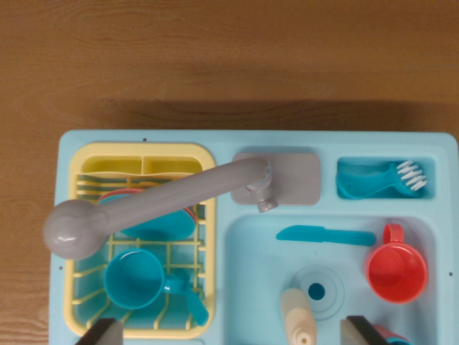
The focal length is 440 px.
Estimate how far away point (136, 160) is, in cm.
44.0
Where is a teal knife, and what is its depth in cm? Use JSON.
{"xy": [326, 236], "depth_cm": 48.0}
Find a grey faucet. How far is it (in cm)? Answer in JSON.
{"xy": [154, 200], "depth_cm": 24.7}
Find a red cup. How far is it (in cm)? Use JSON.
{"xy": [396, 270], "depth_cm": 47.2}
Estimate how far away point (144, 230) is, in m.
0.469
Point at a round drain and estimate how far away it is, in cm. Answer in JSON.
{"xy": [316, 291], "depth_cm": 48.0}
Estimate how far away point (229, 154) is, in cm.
42.9
